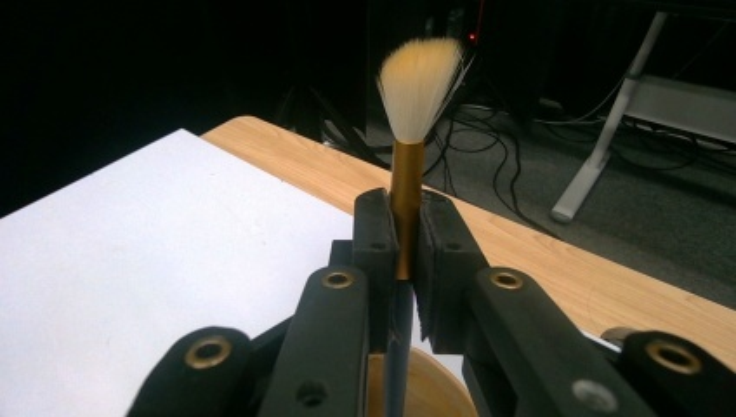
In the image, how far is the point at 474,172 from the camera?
1496 mm

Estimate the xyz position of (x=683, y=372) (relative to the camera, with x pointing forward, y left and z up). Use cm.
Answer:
(5.4, -4.5, -2.3)

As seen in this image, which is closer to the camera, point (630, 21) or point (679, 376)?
point (679, 376)

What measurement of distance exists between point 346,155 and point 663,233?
4.110 feet

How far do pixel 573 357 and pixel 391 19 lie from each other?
4.577 feet

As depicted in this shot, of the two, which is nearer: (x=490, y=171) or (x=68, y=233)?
(x=68, y=233)

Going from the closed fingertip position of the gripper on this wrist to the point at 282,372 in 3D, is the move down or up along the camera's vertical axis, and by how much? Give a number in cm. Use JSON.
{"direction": "down", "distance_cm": 1.6}

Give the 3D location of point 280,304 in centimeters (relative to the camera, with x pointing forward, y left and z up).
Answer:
(29.4, 6.8, -7.5)

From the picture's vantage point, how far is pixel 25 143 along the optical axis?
85.2cm

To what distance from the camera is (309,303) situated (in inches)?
2.62

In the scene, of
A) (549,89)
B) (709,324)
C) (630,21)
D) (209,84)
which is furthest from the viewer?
(549,89)

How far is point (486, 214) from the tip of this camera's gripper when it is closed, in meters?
0.29

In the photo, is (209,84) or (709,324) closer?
(709,324)

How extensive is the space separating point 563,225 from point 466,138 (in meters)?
0.60

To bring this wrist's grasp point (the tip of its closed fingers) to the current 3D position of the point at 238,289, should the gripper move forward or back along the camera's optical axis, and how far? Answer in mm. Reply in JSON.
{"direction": "forward", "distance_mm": 195}

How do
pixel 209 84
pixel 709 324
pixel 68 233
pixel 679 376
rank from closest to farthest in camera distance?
pixel 679 376 → pixel 709 324 → pixel 68 233 → pixel 209 84

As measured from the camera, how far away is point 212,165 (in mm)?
441

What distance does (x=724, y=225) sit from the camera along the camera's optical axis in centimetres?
124.1

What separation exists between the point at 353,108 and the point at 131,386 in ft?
4.35

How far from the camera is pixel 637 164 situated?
149.5 cm

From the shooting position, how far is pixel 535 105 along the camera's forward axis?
146.0 centimetres

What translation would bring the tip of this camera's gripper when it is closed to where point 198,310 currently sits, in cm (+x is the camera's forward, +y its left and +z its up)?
(18.2, 14.1, -7.3)

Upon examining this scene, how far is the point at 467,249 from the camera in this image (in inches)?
3.06

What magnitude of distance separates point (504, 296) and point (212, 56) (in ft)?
4.33

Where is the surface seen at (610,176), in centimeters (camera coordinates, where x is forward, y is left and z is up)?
(144.7, -93.7, 12.3)

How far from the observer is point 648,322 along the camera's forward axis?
0.29m

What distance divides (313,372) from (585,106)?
187.9 cm
